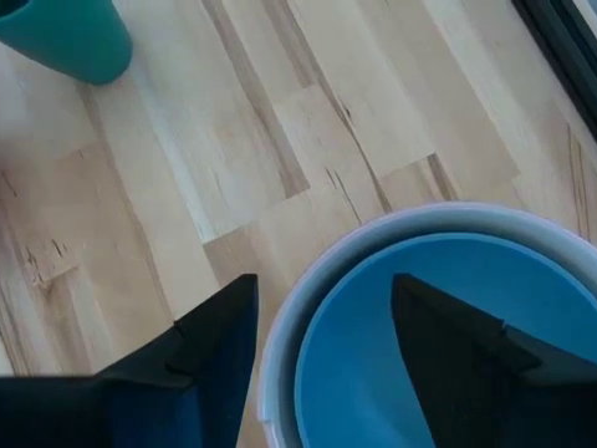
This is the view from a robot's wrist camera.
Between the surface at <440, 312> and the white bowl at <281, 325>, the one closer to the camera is the surface at <440, 312>.
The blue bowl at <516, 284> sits 20.3 cm from the camera.
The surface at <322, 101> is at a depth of 29.4 cm.
